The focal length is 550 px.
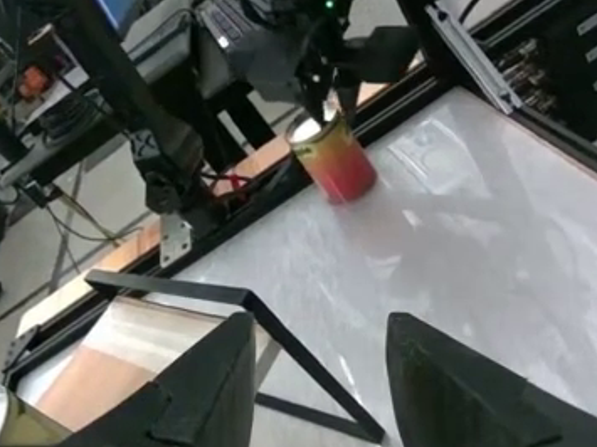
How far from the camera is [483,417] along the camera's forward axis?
6.7 centimetres

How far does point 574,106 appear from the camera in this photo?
71.9 cm

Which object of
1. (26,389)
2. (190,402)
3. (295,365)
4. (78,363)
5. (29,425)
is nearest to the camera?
(190,402)

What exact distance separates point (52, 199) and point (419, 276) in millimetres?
928

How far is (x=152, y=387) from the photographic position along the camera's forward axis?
71 mm

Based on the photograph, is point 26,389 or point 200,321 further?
point 26,389

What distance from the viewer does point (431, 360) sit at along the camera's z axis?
8.2 centimetres

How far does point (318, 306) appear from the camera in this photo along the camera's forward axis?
538mm

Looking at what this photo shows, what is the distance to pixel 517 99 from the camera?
591 mm

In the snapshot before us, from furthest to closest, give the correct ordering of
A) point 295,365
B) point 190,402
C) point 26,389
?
point 26,389
point 295,365
point 190,402

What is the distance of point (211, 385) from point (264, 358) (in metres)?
0.25

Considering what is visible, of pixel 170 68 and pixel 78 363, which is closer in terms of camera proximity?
pixel 78 363

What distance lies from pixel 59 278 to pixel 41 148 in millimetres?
2286

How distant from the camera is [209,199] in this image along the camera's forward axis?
2.348ft

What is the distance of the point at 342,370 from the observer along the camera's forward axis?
0.47 metres

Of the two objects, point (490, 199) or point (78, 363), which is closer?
point (78, 363)

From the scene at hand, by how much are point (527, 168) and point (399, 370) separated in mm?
472

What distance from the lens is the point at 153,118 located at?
2.049 feet

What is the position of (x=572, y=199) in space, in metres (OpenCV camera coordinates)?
(0.229, -0.020, 0.466)

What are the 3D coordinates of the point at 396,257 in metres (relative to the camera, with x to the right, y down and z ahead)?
(0.092, 0.033, 0.526)

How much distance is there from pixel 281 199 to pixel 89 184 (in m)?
3.30

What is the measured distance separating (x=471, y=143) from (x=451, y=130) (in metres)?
0.04

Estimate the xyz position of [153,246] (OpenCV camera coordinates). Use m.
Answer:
(-0.214, 0.034, 0.793)
